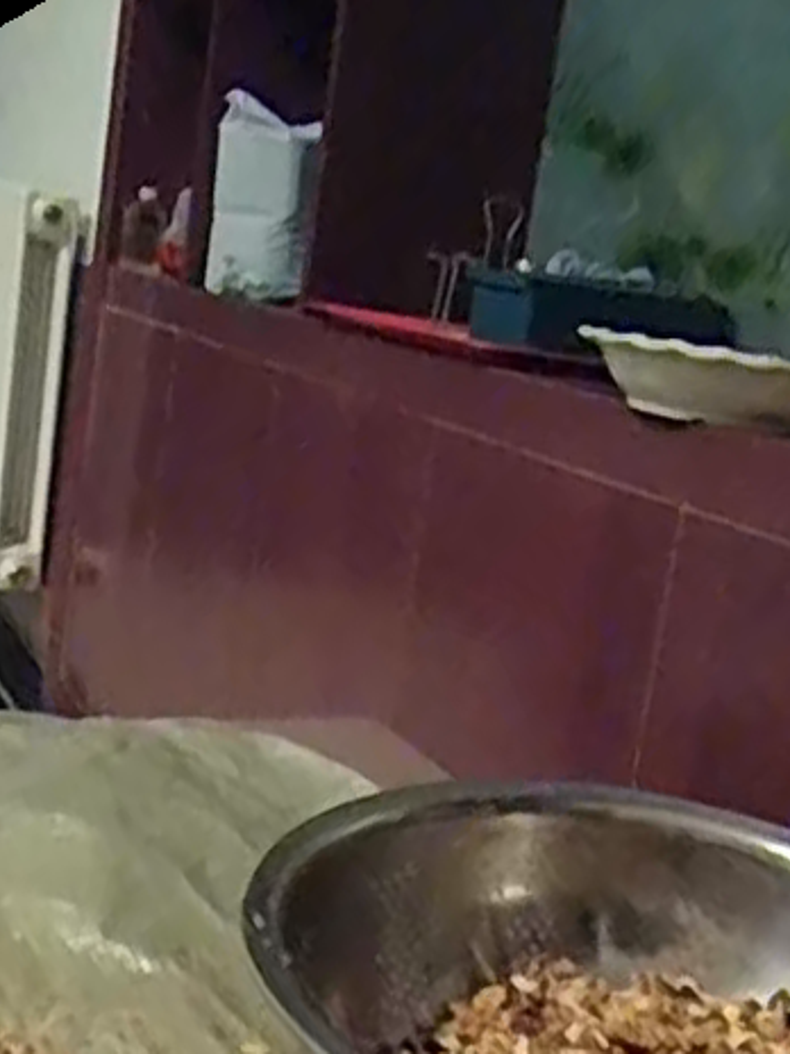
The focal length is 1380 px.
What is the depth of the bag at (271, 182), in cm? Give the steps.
Edge pixels: (248, 91), (221, 294)
Physical size ≈ 28.0 cm
Apparent size = √((248 − 221)² + (294 − 91)²) = 205 px
Distance = focal length × physical size / apparent size = 1380 × 28.0 / 205 = 188.5 cm
